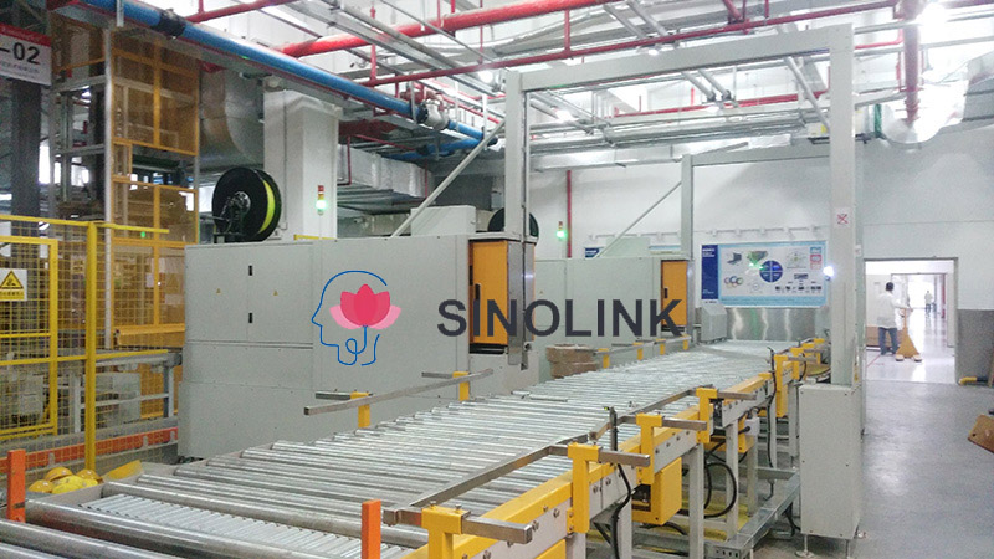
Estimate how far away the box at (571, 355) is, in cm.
680.0
